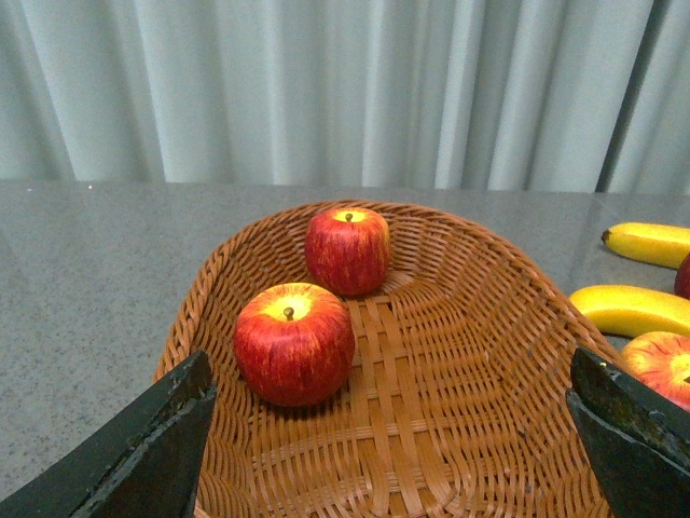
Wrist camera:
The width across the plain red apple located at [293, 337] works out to 2.7 inches.
